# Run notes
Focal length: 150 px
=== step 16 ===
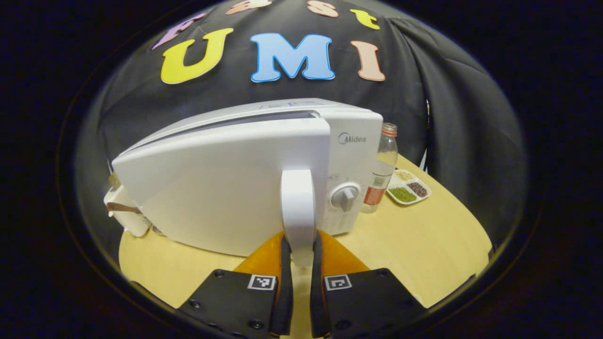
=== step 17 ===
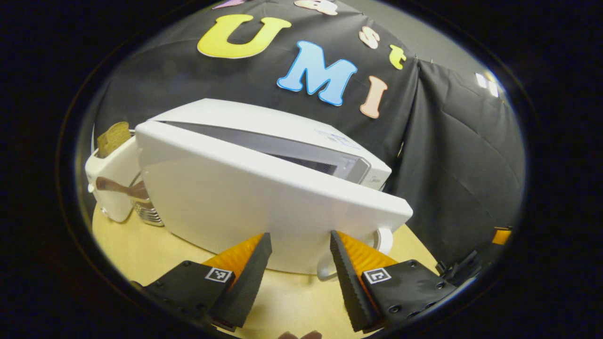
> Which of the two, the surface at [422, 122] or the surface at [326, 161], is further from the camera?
the surface at [422, 122]
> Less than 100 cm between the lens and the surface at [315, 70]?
yes
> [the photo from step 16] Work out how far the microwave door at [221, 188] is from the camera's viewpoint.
about 11.0 cm
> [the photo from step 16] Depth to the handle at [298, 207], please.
about 8.9 cm
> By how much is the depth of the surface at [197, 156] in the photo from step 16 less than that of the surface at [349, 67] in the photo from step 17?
47.5 cm
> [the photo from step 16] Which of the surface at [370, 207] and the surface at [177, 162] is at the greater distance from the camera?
the surface at [370, 207]
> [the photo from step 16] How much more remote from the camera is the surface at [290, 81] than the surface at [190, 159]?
about 43.1 cm
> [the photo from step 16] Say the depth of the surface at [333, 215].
about 22.7 cm
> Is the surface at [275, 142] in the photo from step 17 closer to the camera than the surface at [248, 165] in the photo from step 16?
no
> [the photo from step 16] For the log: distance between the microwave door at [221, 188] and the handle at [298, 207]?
about 6.9 cm
